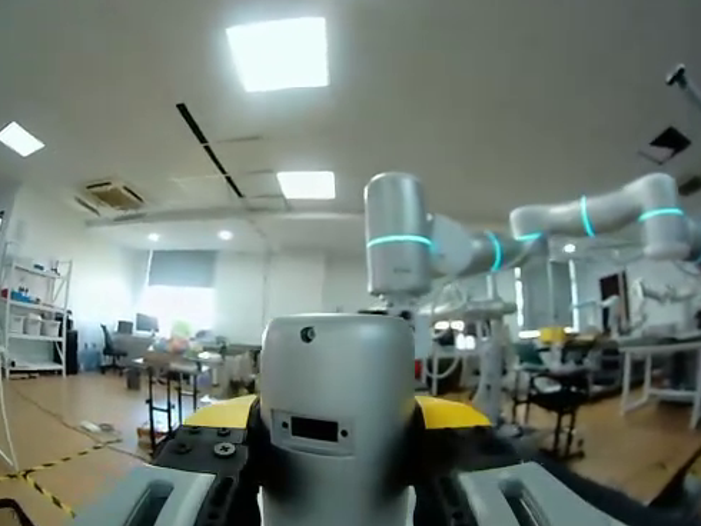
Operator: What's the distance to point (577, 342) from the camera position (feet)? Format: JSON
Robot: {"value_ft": 9.3}
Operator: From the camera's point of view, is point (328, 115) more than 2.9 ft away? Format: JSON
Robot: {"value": true}
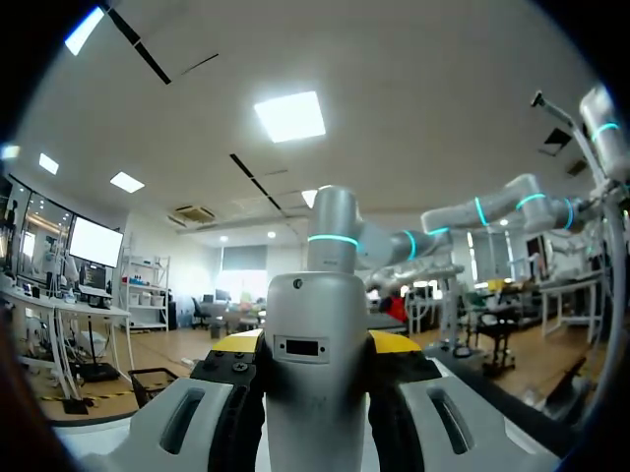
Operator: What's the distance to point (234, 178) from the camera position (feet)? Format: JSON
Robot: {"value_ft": 9.1}
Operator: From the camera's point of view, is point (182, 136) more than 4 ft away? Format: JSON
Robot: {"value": true}
